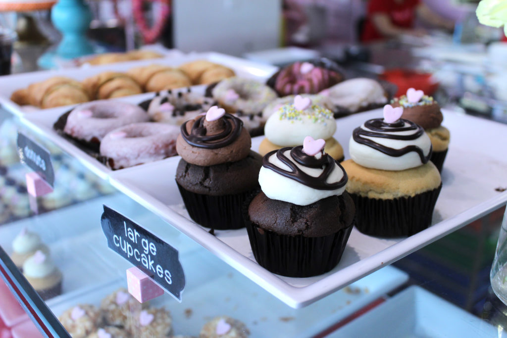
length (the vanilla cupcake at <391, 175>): 10 centimeters
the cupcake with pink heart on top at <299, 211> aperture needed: 7 centimeters
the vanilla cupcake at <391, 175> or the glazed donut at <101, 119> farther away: the glazed donut
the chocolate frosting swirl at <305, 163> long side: 6 centimeters
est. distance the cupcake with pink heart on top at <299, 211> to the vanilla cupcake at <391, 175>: 10 centimeters
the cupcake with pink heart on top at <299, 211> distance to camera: 49 centimeters
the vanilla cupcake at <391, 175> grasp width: 7 centimeters
